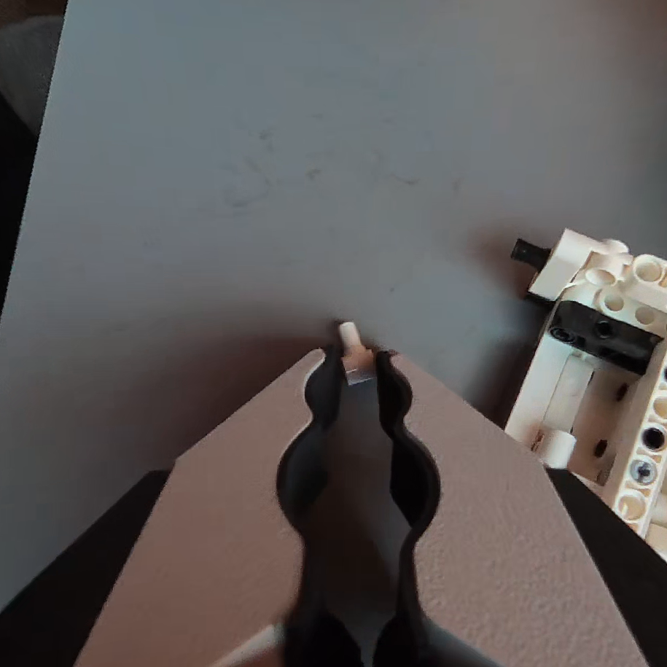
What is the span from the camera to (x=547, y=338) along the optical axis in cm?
14.8

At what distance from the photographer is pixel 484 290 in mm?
162

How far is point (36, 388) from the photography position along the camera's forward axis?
154mm

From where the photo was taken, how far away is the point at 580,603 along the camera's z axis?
6.7 cm

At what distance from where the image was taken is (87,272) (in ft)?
0.546

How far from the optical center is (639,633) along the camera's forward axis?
0.205 feet

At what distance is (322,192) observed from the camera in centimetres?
17.5

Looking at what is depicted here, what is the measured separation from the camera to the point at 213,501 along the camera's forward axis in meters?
0.087

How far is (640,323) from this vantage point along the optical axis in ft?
0.463
